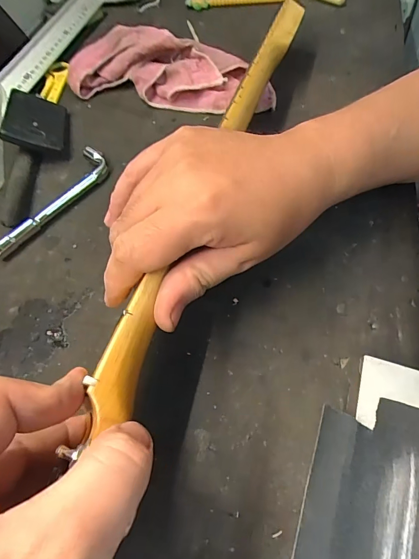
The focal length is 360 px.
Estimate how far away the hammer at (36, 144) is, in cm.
33.1
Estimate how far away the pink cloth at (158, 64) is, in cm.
40.1
